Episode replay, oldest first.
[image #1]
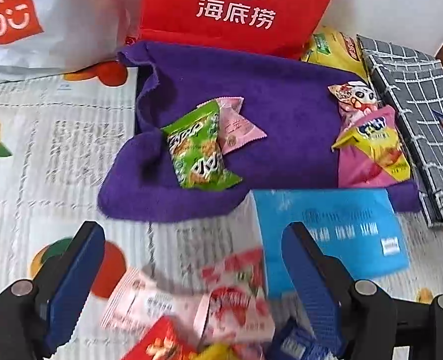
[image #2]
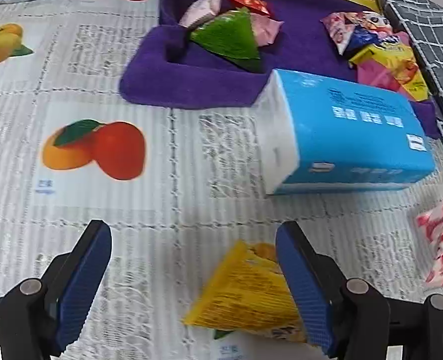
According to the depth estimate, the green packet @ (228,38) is 10.0 in from the camera.
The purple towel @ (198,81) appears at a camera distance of 9.3 in.
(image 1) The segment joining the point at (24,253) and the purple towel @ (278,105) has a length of 13.1 in.
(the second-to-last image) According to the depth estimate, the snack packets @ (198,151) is 10.4 in from the camera.
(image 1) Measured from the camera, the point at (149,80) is 11.7 in away.
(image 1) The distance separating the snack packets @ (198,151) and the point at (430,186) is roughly 12.5 in.
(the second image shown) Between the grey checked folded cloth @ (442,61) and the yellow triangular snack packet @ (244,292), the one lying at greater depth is the grey checked folded cloth.
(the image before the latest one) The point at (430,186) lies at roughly 13.6 in from the camera.
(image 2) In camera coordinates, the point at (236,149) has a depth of 9.9 in.
